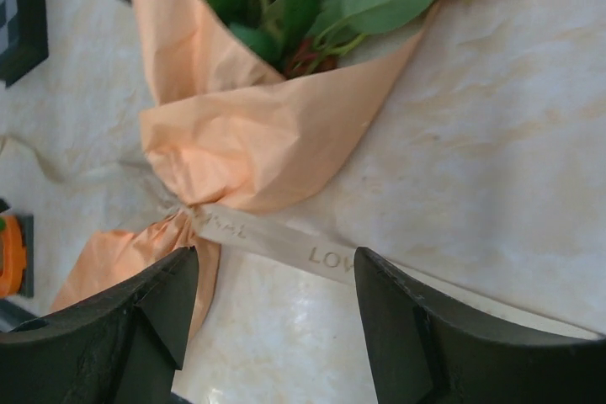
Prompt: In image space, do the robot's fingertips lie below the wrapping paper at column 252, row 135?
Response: Yes.

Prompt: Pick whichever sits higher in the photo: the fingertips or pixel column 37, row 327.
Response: In the photo, the fingertips appear higher than pixel column 37, row 327.

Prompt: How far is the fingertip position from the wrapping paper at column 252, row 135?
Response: About 8.9 cm straight-line.

